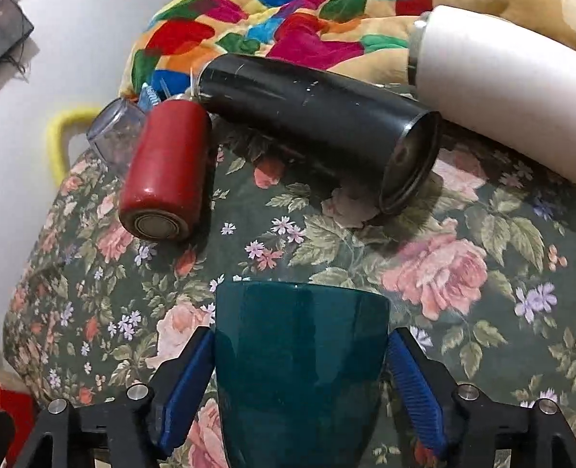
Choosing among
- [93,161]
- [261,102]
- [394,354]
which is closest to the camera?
[394,354]

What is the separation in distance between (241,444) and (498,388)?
123 millimetres

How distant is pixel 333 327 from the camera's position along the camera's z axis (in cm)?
8.9

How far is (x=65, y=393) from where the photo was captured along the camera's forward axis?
0.198 m

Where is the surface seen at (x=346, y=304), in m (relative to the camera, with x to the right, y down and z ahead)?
(0.019, 0.022, 0.092)

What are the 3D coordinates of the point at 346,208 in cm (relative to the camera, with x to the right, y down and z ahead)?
(3.6, -1.6, 18.1)

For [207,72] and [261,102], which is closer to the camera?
[261,102]

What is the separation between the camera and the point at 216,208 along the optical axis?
0.719ft

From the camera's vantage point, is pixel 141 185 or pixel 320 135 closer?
pixel 320 135

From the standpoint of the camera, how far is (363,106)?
133 millimetres

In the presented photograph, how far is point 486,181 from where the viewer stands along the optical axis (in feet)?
0.508

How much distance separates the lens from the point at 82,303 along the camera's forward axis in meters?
0.240

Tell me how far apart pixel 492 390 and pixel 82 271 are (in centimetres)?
36.0

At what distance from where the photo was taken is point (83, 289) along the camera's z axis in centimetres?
24.8

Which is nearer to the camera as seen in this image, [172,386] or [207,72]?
[172,386]

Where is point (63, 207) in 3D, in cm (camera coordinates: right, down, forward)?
(-40.6, -5.7, 42.5)

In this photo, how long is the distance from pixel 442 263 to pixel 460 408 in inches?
3.87

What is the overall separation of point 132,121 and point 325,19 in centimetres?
52.2

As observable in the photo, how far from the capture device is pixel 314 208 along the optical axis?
0.620 feet

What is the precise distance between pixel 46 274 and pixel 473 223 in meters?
0.524

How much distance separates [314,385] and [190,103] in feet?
0.733

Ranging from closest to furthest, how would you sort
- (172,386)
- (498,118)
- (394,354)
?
1. (172,386)
2. (394,354)
3. (498,118)

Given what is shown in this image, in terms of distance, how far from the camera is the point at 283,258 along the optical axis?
18.0cm
